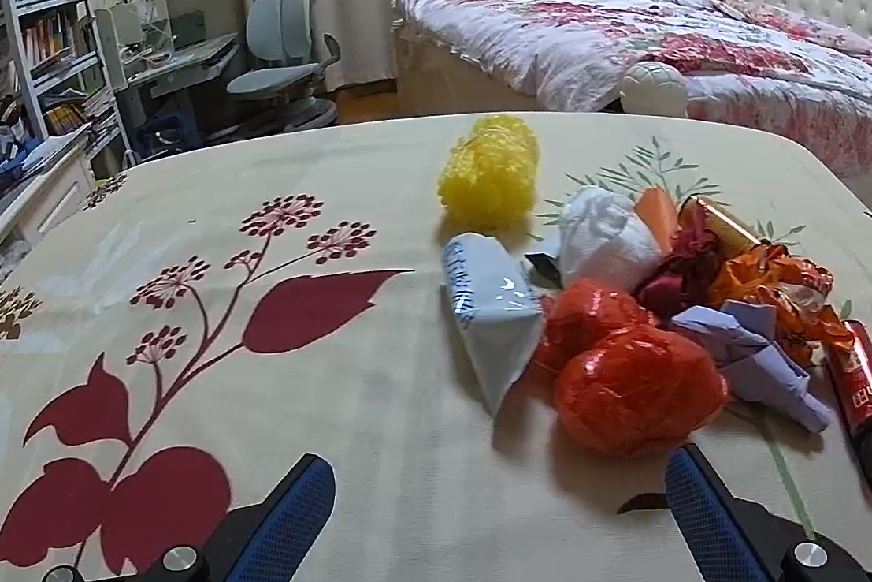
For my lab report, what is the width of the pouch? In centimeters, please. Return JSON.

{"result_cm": 3.2}

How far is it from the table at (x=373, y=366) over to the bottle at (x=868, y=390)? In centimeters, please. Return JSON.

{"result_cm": 20.2}

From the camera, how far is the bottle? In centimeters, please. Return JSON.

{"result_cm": 14.8}

